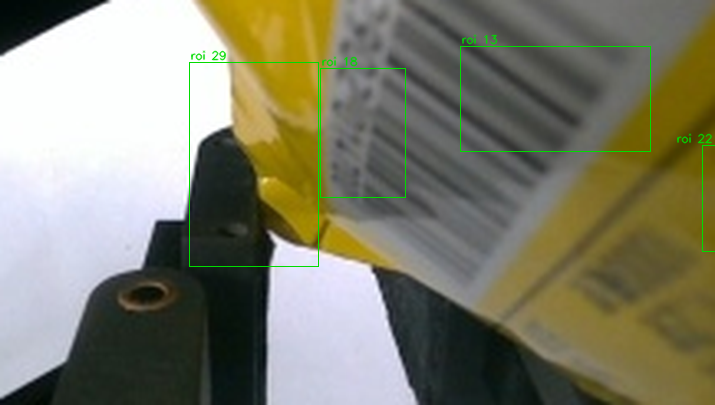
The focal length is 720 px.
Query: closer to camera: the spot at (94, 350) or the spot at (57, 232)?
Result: The spot at (94, 350)
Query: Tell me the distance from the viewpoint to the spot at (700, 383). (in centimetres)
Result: Approximately 6.9 centimetres
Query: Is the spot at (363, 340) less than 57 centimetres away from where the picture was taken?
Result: Yes
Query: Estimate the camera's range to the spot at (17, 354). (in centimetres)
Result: Approximately 25.5 centimetres
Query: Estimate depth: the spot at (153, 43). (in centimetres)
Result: Approximately 35.7 centimetres
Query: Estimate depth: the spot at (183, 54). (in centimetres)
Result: Approximately 34.8 centimetres
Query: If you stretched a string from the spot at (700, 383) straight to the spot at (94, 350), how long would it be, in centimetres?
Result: Approximately 5.5 centimetres
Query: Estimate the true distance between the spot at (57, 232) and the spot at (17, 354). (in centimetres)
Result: Approximately 5.6 centimetres
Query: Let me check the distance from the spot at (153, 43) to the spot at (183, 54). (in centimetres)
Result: Approximately 2.2 centimetres
